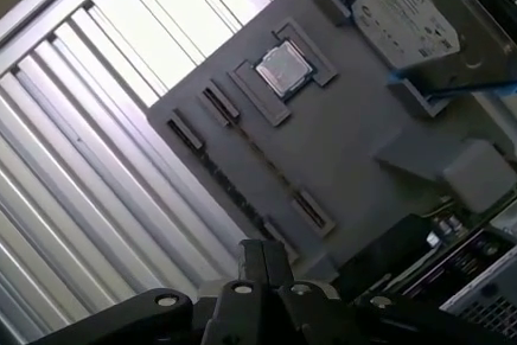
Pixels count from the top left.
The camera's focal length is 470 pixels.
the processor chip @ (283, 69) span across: 3.3 centimeters
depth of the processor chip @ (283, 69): 35.4 centimeters
